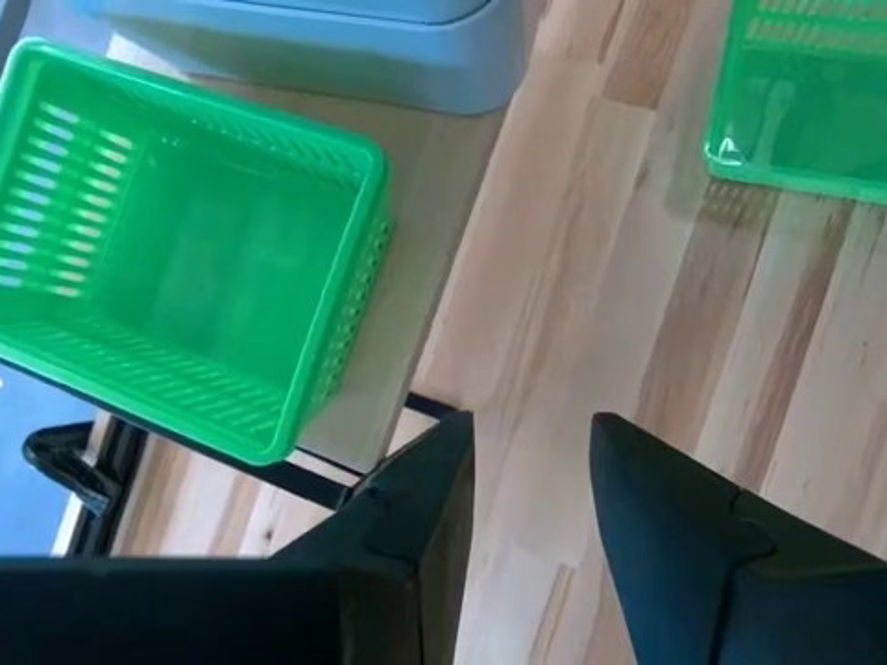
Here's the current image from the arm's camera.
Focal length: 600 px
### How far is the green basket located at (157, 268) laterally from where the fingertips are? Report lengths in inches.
6.4 to the left

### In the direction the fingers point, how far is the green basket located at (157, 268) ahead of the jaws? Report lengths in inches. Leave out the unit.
6.6

